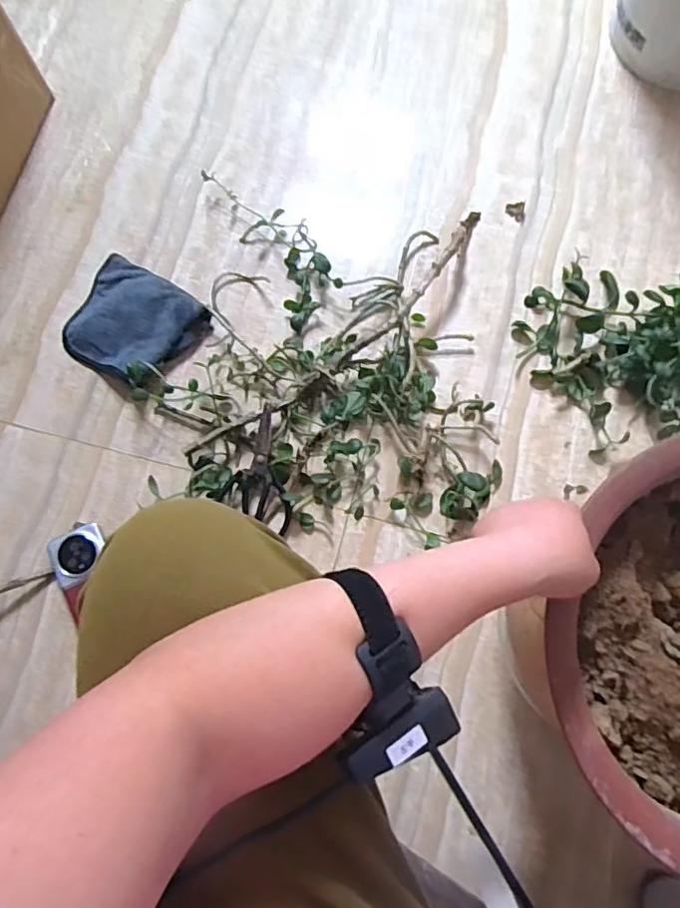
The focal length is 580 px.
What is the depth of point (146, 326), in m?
0.906
